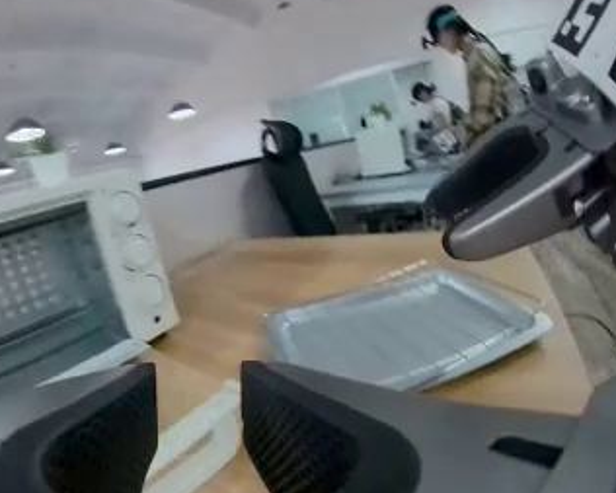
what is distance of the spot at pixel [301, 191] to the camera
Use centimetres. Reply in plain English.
The depth of the spot at pixel [301, 191] is 117.6 cm.

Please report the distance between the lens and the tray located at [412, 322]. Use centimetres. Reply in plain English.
The camera sees the tray located at [412, 322] at a depth of 39.7 cm.

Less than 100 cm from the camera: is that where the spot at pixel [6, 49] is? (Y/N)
N

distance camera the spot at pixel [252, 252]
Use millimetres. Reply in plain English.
From where the picture was taken, the spot at pixel [252, 252] is about 818 mm away.

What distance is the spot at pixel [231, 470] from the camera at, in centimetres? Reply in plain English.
Measured from the camera, the spot at pixel [231, 470] is 21.2 cm away.

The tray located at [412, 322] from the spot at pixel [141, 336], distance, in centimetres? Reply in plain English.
Measured point to point, the tray located at [412, 322] and the spot at pixel [141, 336] are 37.2 cm apart.

